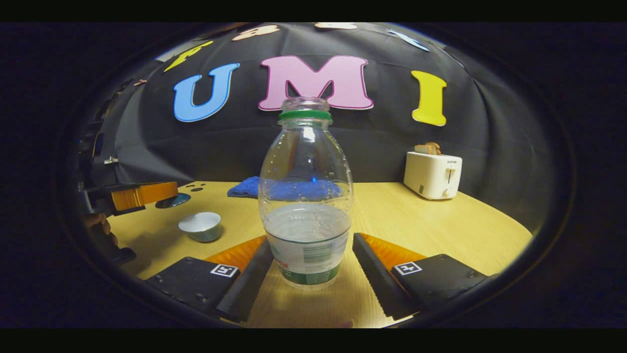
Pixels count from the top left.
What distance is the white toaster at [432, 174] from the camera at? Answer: 37.1 centimeters.
